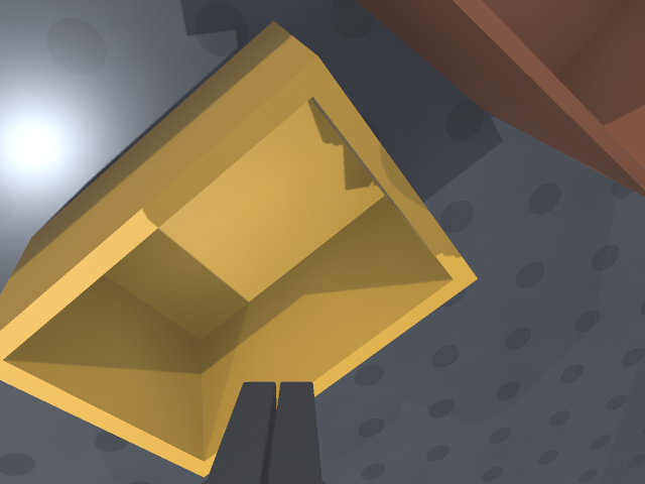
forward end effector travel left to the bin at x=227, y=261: 8.7 centimeters
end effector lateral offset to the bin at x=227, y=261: left: 2.8 centimeters
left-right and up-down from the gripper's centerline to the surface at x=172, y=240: left: 4.7 centimeters, then up: 2.0 centimeters
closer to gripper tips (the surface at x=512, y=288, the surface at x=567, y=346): the surface at x=512, y=288
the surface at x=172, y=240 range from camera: 18.3 centimeters
